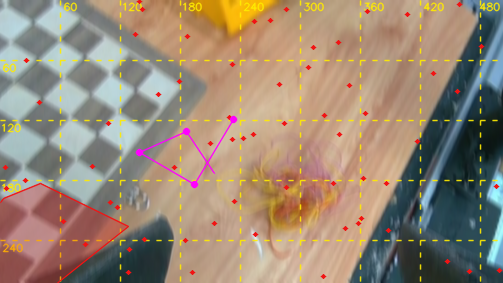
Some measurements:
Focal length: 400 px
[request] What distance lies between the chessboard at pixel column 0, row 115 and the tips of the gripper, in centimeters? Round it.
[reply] 34
